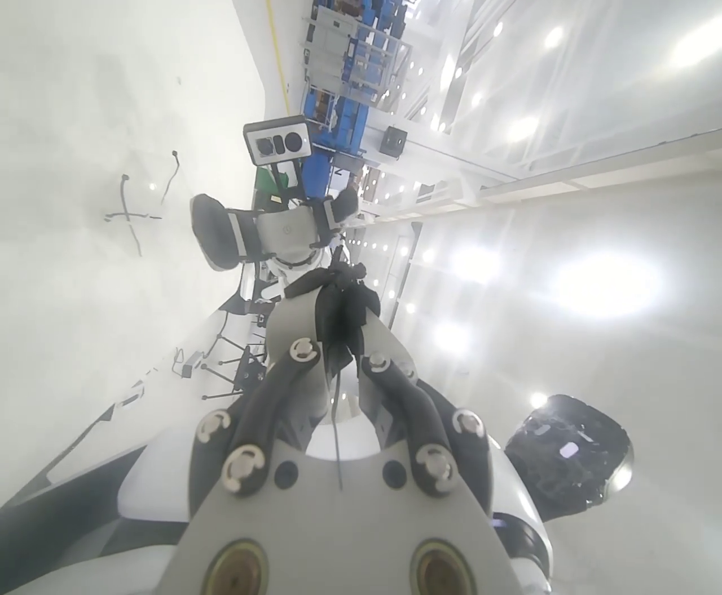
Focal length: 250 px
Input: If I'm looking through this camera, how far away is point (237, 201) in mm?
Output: ~613 millimeters
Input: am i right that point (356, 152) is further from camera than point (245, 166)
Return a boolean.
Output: true
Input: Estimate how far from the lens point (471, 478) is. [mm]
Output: ~66 millimeters
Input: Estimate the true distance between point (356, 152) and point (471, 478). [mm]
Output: ~5277 millimeters
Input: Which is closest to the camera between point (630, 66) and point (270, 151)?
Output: point (270, 151)
